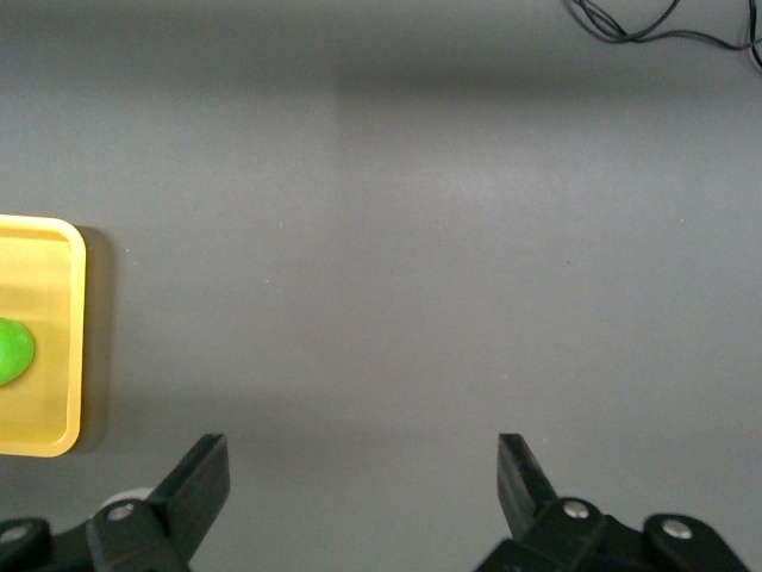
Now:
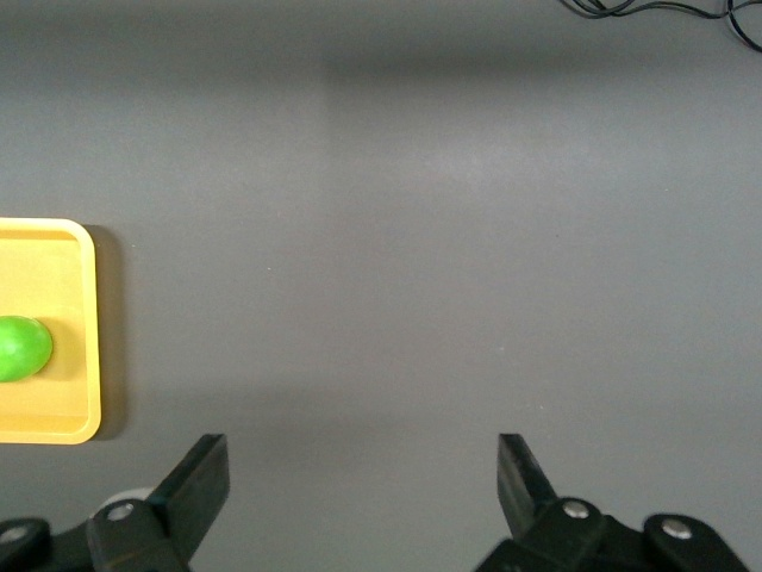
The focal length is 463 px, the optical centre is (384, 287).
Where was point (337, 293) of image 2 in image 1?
[337, 310]
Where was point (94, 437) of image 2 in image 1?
[72, 450]
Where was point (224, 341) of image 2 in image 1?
[216, 354]
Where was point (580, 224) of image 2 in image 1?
[592, 251]
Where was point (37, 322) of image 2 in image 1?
[20, 325]
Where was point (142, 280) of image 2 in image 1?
[134, 286]
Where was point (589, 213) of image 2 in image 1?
[602, 241]
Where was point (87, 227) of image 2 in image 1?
[80, 228]
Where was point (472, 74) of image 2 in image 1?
[487, 92]
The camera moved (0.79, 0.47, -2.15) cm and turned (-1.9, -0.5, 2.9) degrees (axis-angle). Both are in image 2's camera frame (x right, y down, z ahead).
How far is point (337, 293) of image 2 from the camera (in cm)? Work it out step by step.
Same point in image 1: (337, 310)
Lens distortion: small
Without the rotation = (337, 310) rotated by (1.9, 0.5, -2.9) degrees = (342, 297)
Parallax in x = 342 - 337 = 5 px, too small to triangulate
Depth ≈ 55.1 cm
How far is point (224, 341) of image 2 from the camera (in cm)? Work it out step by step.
Same point in image 1: (216, 354)
Lens distortion: small
Without the rotation = (216, 354) rotated by (1.9, 0.5, -2.9) degrees = (224, 346)
Parallax in y = 346 - 341 = 5 px, too small to triangulate
Depth ≈ 56.1 cm
